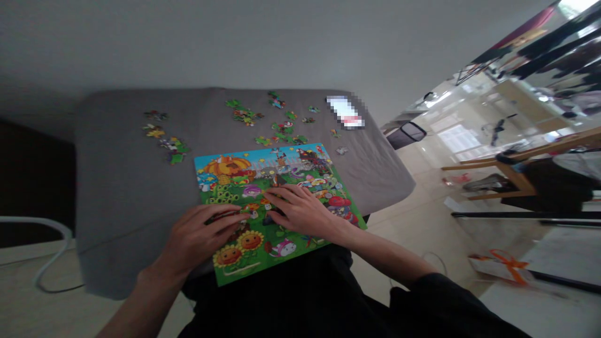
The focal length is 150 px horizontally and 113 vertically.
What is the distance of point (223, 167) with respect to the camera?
1.020ft

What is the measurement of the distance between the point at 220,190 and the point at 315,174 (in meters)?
0.205

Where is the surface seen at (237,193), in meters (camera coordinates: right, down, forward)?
(-0.134, 0.061, 0.297)

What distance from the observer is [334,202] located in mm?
341

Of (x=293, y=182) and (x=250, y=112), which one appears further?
(x=250, y=112)

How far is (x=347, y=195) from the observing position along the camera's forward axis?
0.357 metres

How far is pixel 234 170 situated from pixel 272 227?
17.0 cm

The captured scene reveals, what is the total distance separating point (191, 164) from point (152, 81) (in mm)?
299

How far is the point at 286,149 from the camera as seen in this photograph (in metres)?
0.371

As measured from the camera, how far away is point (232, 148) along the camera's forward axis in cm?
33.5

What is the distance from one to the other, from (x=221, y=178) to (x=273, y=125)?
0.703ft

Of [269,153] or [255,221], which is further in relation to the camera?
[269,153]

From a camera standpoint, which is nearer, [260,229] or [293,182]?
[260,229]

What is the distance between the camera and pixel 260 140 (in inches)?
14.29

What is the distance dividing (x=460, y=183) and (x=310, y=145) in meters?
1.719

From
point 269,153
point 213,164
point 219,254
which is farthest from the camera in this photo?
point 269,153

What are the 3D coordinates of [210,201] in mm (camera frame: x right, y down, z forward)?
(-174, 78, 276)

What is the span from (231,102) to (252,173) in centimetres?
25.6

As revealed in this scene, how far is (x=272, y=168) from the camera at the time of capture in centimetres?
34.0

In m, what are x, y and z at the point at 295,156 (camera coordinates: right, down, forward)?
(-0.024, -0.044, 0.370)

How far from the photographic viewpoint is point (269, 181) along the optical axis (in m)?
0.328

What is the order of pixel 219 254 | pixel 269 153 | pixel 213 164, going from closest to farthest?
pixel 219 254 → pixel 213 164 → pixel 269 153

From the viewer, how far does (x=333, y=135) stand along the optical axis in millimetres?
431
